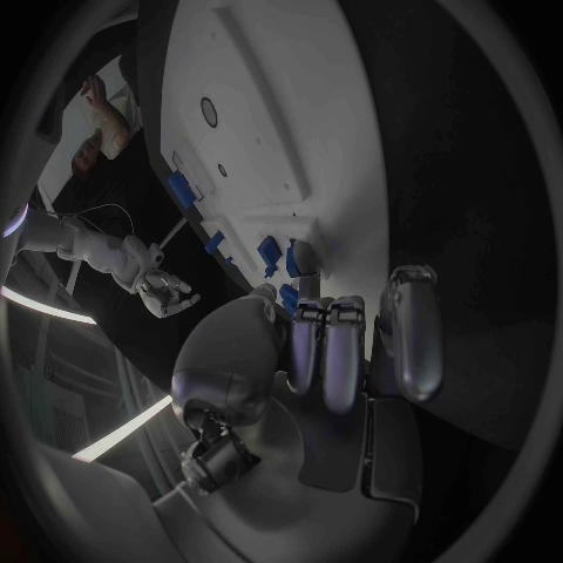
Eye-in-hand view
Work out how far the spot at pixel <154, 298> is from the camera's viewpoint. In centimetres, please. Roughly 30.6 centimetres.
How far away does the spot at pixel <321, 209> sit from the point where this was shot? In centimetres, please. Roughly 10.6 centimetres.
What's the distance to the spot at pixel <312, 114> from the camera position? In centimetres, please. Roughly 6.4 centimetres.
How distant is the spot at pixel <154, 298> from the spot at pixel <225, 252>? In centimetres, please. Roughly 20.0 centimetres.
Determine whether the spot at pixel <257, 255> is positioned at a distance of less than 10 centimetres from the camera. Nope.
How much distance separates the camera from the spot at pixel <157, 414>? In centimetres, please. Roughly 150.0 centimetres.
